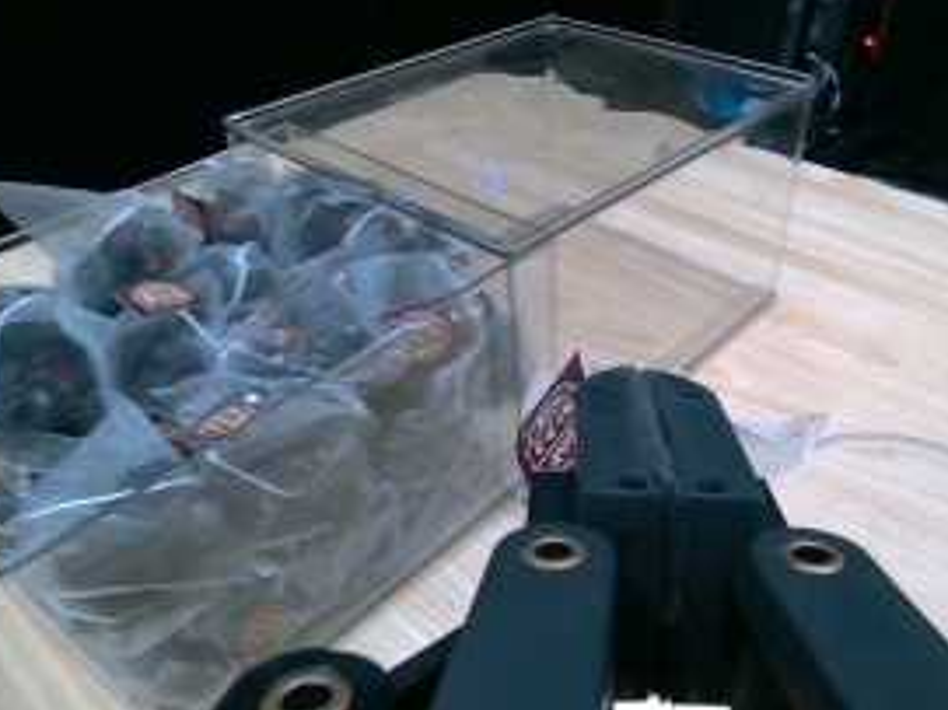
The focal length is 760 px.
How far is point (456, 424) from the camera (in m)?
0.248
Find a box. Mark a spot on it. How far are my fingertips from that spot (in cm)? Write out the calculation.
Where the fingertips would meet: pixel (635, 467), depth ~ 11.2 cm
Box: pixel (596, 145), depth ~ 42.0 cm
Forward = object depth - fingertip depth = 42.0 - 11.2 = 30.8 cm
Right of the fingertips ~ 0.3 cm
Down from the fingertips ~ -15.6 cm
Straight-line distance = sqrt(forward**2 + right**2 + down**2) = sqrt(30.8**2 + 0.3**2 + (-15.6)**2) = 34.5 cm
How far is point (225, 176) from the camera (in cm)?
26.4
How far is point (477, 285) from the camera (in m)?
0.221
